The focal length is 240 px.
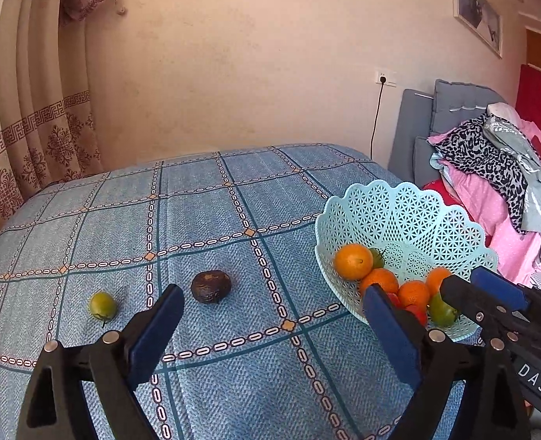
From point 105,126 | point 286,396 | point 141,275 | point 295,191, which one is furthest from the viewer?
point 105,126

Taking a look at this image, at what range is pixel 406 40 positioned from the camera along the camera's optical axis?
0.996m

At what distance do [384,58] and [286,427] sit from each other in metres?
1.571

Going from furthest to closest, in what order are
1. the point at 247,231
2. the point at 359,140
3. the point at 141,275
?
1. the point at 359,140
2. the point at 247,231
3. the point at 141,275

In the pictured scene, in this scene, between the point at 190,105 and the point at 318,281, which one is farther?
the point at 190,105

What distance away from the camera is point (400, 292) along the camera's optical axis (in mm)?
196

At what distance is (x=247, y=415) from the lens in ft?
0.444

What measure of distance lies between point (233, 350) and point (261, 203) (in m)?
0.216

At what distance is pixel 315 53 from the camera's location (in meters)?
0.970

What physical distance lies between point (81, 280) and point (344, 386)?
0.296 m

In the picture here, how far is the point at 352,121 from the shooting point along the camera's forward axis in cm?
125.3

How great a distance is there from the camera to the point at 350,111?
3.980 ft

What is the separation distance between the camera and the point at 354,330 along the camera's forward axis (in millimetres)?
199

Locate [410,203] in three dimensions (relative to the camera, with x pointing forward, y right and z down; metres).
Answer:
(0.286, 0.189, -0.023)

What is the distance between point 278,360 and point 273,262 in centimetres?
11.2

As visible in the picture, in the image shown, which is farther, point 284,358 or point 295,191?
point 295,191

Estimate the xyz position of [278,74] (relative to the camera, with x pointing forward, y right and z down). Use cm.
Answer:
(99.2, 3.7, -68.6)

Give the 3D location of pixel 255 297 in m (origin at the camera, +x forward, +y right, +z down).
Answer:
(0.228, -0.015, 0.076)

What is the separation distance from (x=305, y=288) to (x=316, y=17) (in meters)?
1.234

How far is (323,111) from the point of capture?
1.171 metres

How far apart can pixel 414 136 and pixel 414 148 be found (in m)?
0.083

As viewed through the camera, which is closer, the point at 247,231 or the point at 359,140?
the point at 247,231

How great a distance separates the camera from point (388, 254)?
0.267 m
